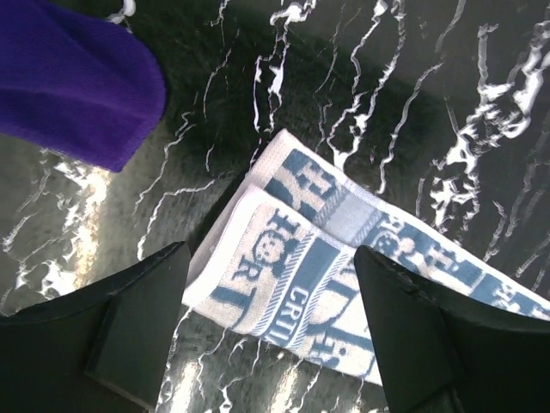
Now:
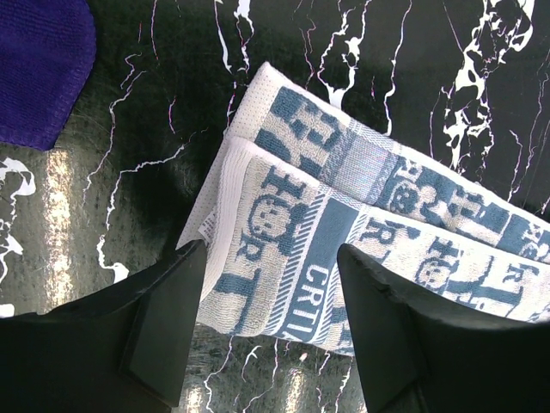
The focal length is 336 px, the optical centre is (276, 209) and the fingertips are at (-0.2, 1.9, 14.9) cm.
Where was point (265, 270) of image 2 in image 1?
[260, 289]
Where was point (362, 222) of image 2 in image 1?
[343, 260]
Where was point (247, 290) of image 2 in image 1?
[244, 304]
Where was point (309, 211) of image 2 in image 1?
[300, 245]
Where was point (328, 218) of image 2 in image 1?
[314, 252]
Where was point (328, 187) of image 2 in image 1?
[318, 228]
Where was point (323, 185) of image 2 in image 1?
[313, 226]
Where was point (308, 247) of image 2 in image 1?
[294, 273]
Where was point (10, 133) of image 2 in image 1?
[97, 159]
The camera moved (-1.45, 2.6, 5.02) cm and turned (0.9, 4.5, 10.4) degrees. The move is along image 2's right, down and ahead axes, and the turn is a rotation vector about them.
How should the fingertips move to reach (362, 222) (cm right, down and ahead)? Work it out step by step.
In image 1: (343, 260)
Lens distortion: small
Corrected for the turn = (343, 260) rotated by (-0.9, -4.5, -10.4) degrees = (325, 254)
Disparity in x = 325 − 362 = -37 px
Pixels from centre = 325 − 276 = 49 px
Depth = (focal length × move right − pixels from centre × move ahead) ÷ disparity = (336 × (-1.45) − 49 × 5.02) ÷ (-37) = (-487.2 − 245.98) ÷ (-37) = -733.18 ÷ (-37) = 19.8 cm
Right of the camera = (x − centre x) × depth ÷ focal length = (362 − 276) × 19.8 ÷ 336 = 5.1 cm
Down from the camera = (y − centre y) × depth ÷ focal length = (222 − 209) × 19.8 ÷ 336 = 0.8 cm
From the fingertips = (right, down, depth) − fingertips = (5.1, 0.8, 19.8) − (-0.2, 1.9, 14.9) = (5.3, -1.1, 4.9) cm
Would closing now pinch that exact spot? no
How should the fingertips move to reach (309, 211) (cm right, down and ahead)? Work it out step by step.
In image 1: (300, 245)
Lens distortion: small
Corrected for the turn = (300, 245) rotated by (-0.9, -4.5, -10.4) degrees = (280, 248)
Disparity in y = 248 − 211 = 37 px
Pixels from centre = 248 − 209 = 39 px
Depth = (focal length × move down − pixels from centre × move ahead) ÷ disparity = (336 × 2.6 − 39 × 5.02) ÷ 37 = (873.6 − 195.78) ÷ 37 = 677.82 ÷ 37 = 18.3 cm
Right of the camera = (x − centre x) × depth ÷ focal length = (309 − 276) × 18.3 ÷ 336 = 1.8 cm
Down from the camera = (y − centre y) × depth ÷ focal length = (211 − 209) × 18.3 ÷ 336 = 0.1 cm
From the fingertips = (right, down, depth) − fingertips = (1.8, 0.1, 18.3) − (-0.2, 1.9, 14.9) = (2.0, -1.8, 3.4) cm
Would closing now pinch that exact spot? no
